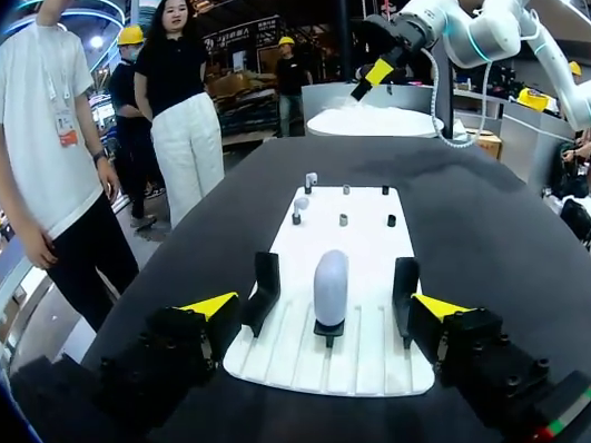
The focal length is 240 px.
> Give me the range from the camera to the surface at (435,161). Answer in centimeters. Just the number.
44.0
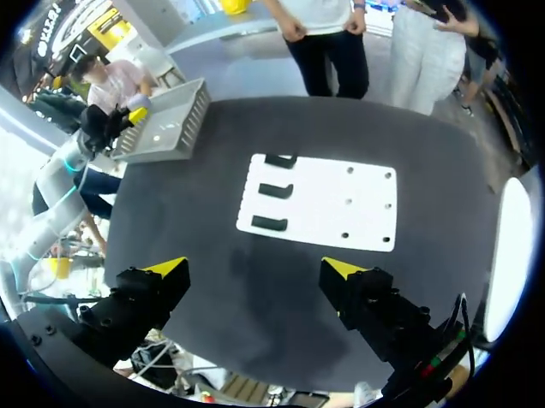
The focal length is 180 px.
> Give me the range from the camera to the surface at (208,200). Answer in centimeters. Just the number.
37.0
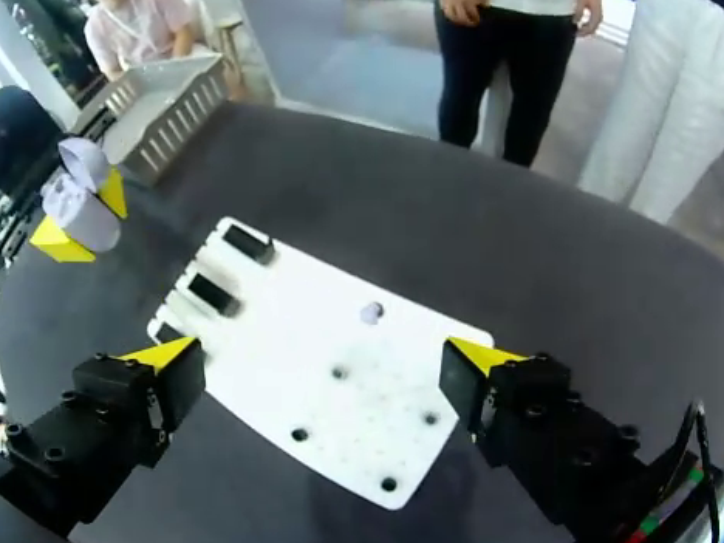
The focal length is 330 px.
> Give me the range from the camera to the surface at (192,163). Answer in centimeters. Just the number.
39.7
